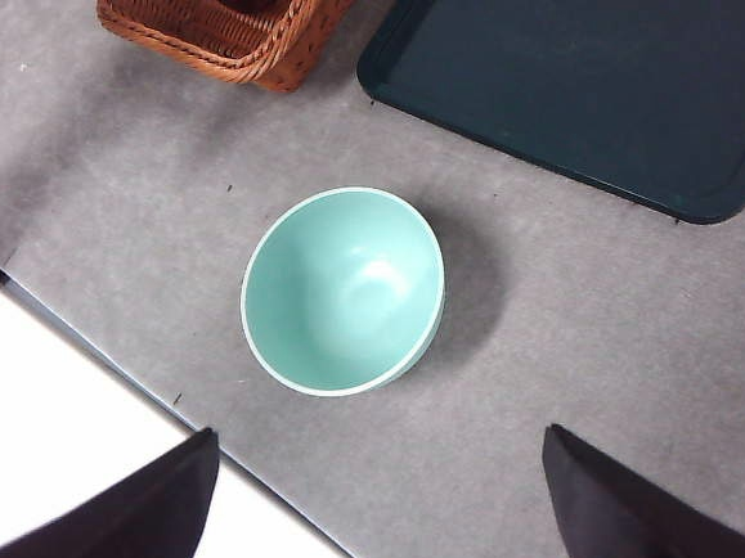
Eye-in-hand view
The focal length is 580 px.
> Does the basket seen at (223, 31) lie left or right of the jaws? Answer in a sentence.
To line up with the basket seen at (223, 31), the gripper must shift left.
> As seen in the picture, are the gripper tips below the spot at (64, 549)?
No.
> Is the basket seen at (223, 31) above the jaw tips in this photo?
Yes.
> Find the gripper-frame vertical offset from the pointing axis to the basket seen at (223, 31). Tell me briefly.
You'd move 10.9 cm up.
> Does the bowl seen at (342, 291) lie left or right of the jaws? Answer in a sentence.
To line up with the bowl seen at (342, 291), the gripper must shift left.
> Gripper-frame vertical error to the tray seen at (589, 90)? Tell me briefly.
Go 6.7 cm up.
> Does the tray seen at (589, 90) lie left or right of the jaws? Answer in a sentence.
To line up with the tray seen at (589, 90), the gripper must shift right.
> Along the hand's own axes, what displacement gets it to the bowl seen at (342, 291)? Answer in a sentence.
The gripper should go 2.5 cm left, 5.4 cm down and 24.8 cm forward.
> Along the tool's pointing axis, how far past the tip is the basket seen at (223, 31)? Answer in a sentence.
The approach-axis offset between the TCP and the basket seen at (223, 31) is 41.5 cm.
